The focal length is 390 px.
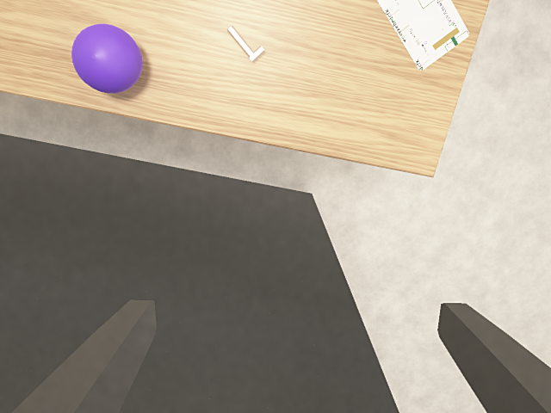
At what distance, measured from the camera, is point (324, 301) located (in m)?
0.59

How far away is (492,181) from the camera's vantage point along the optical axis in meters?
1.28

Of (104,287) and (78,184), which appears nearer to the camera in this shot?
(104,287)

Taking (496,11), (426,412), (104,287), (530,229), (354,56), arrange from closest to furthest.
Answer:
(354,56), (104,287), (496,11), (530,229), (426,412)

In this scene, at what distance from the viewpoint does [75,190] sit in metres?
0.85

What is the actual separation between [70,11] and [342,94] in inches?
10.28

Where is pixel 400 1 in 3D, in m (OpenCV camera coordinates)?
(0.114, -0.186, 0.353)

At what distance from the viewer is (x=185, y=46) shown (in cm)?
36.3

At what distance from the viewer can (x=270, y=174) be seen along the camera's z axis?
4.144 feet

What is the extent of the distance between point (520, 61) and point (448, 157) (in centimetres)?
34.4

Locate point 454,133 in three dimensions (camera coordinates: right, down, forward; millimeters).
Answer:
(565, -230, 1232)

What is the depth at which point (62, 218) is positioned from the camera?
2.281 ft

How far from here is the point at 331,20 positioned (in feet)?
1.17

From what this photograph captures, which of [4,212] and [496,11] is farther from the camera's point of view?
[496,11]

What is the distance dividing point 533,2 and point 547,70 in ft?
0.66

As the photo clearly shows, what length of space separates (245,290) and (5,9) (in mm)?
429

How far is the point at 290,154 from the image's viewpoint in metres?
1.25
